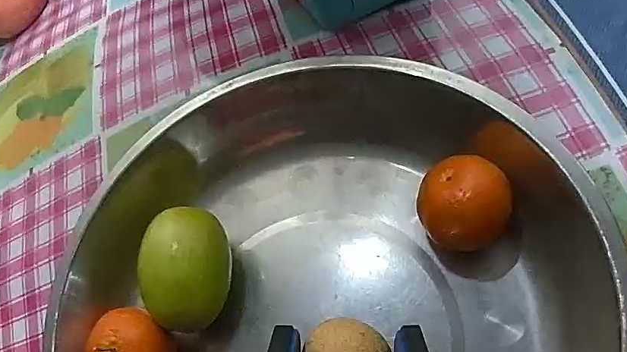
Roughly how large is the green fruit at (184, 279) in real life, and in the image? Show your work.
Actual span ≈ 4.9 cm
Endpoints: (184, 206), (184, 331)
Span in pixels = 331 - 206 = 125 px
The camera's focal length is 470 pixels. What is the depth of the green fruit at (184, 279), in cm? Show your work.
Depth = focal length · actual span / span in pixels = 470 · 4.9 / 125 = 18.4 cm
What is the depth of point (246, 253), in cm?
20.3
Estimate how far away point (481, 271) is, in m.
0.178
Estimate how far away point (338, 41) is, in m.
0.241
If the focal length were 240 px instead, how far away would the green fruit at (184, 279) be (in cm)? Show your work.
Depth = focal length · actual span / span in pixels = 240 · 4.9 / 125 = 9.4 cm
